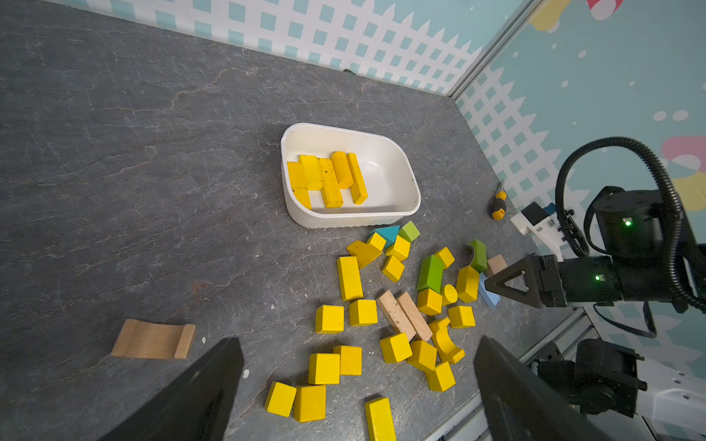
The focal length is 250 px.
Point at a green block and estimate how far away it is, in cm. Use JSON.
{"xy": [432, 264], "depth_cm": 44.4}
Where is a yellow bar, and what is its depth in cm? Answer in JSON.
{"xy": [359, 192], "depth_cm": 44.3}
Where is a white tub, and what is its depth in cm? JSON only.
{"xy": [393, 201], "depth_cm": 50.2}
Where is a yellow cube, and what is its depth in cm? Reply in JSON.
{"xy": [280, 397], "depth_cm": 26.4}
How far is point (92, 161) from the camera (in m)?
0.304
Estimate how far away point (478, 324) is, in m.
0.467
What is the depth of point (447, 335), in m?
0.406
